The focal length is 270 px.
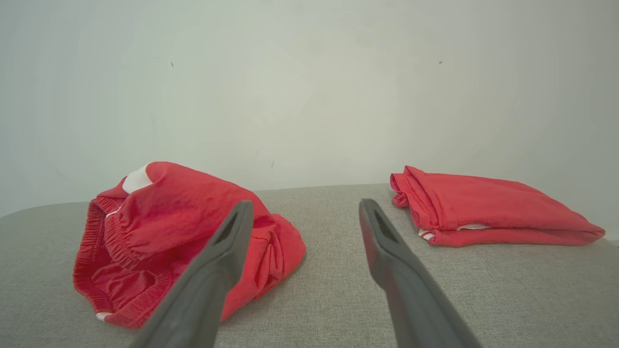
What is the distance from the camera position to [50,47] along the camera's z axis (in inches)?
24.16

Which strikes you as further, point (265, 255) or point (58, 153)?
point (58, 153)

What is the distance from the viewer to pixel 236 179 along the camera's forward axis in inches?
26.79

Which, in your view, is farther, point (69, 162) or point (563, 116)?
point (69, 162)

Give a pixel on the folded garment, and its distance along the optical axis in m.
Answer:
[483, 210], 0.304 m

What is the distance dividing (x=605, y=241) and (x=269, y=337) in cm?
39.9

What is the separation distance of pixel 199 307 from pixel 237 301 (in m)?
0.161

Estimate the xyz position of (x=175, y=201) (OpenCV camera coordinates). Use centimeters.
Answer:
(-11.4, 2.4, 22.7)

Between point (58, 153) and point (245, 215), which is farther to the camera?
point (58, 153)

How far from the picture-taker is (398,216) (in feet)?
1.175

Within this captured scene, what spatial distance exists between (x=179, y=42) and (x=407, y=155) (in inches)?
22.20

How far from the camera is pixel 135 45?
0.600m

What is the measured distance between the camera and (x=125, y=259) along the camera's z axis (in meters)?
0.219

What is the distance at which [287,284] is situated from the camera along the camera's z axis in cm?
25.5

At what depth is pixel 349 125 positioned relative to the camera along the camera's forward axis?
0.619 m

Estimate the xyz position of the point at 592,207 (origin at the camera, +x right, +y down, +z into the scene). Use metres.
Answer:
(0.734, 0.085, 0.629)

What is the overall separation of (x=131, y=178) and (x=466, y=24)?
25.36 inches

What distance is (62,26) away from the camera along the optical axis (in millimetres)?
598
